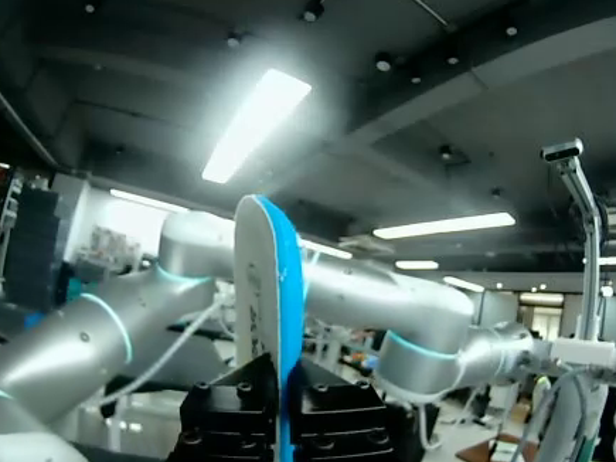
<question>The spot at pixel 75,190 vs the spot at pixel 363,65: how much deeper into the scene is the first (meters)? Roughly is fine.</question>
<answer>Looks like 1.7 m.</answer>
<question>What's the as-the-crow-flies distance from the spot at pixel 412,27 to the spot at pixel 173,53 (meters)? Roughly is fine.</question>
<answer>My estimate is 2.0 m.</answer>
<question>Hey, which is nearer the camera, the spot at pixel 123,116 or the spot at pixel 350,116?</question>
<answer>the spot at pixel 350,116</answer>
